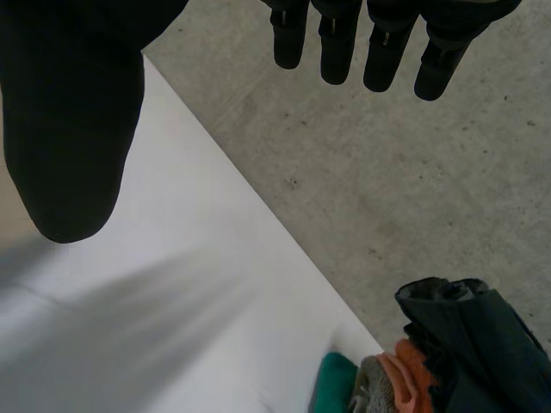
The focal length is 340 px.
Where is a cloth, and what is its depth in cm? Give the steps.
Location: (336, 380)
Edges: (316, 380), (353, 389)
Size in the image = √((353 − 316)² + (389 − 380)²) = 38 px
True size ≈ 4.2 cm
Depth = focal length × true size / size in the image = 340 × 4.2 / 38 = 37.6 cm
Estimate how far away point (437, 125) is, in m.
0.596
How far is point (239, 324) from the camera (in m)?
0.364
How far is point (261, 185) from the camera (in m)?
0.713
